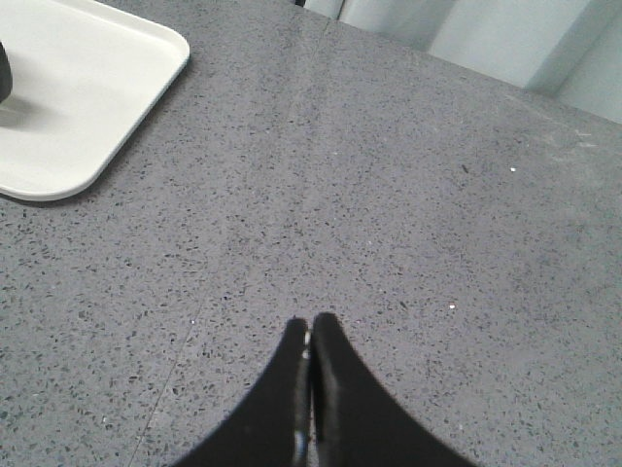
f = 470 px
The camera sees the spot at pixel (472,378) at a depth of 29.1 centimeters.
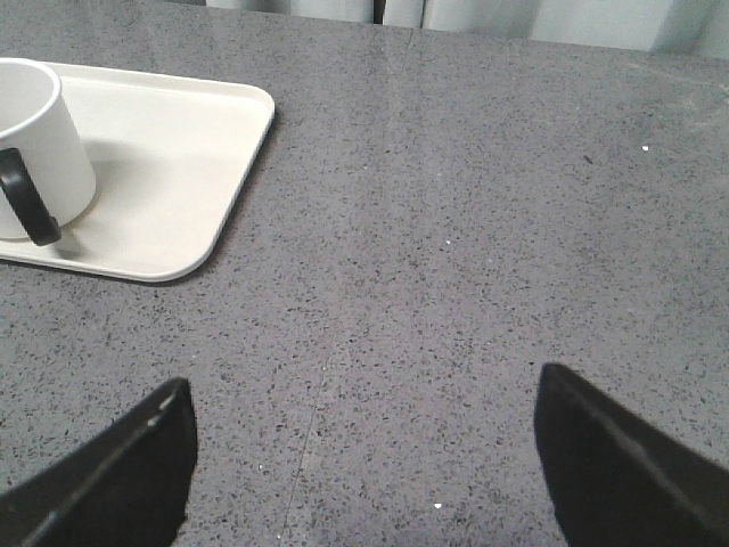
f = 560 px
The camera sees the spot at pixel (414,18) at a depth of 59.6 centimeters.
